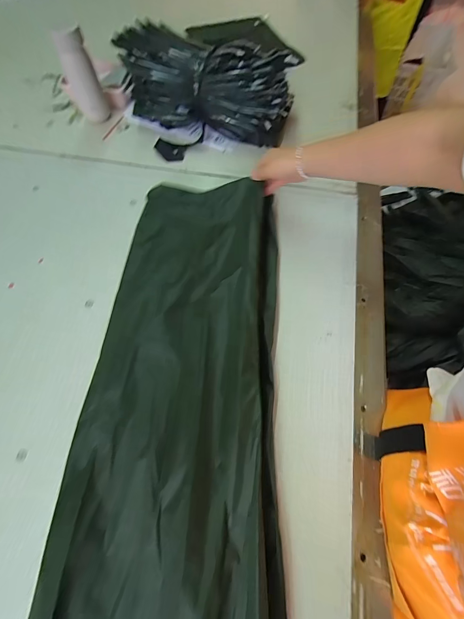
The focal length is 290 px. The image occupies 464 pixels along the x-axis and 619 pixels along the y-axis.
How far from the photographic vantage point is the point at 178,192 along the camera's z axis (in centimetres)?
58.4

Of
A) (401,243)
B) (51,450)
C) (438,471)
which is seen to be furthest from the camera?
(401,243)

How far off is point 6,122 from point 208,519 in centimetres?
93.5

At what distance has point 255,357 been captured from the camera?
398 millimetres

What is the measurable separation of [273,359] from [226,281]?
5.76 inches

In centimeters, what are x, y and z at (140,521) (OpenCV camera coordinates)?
(-10.7, 24.7, 33.7)

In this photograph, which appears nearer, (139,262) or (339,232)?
(139,262)

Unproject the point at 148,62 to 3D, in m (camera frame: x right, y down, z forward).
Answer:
(-0.173, -0.509, 0.597)

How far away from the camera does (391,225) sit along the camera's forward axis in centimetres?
101.0

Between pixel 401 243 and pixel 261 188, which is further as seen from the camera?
pixel 401 243

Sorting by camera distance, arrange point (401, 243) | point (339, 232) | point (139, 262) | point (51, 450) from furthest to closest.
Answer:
point (401, 243)
point (339, 232)
point (139, 262)
point (51, 450)

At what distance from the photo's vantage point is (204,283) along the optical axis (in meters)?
0.48

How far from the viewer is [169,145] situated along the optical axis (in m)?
0.67

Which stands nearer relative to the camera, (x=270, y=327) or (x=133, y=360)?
(x=133, y=360)

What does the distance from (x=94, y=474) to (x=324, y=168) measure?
1.752 ft

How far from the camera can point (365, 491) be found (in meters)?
0.39

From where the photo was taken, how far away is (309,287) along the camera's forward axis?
524 mm

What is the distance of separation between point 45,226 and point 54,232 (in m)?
0.03

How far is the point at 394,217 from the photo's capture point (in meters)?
1.04

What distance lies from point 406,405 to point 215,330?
11.39 inches

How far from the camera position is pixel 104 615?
31.5 centimetres

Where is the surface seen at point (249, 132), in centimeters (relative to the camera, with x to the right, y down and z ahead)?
(3.9, -39.0, 63.9)

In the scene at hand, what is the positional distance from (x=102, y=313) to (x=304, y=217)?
1.417 ft
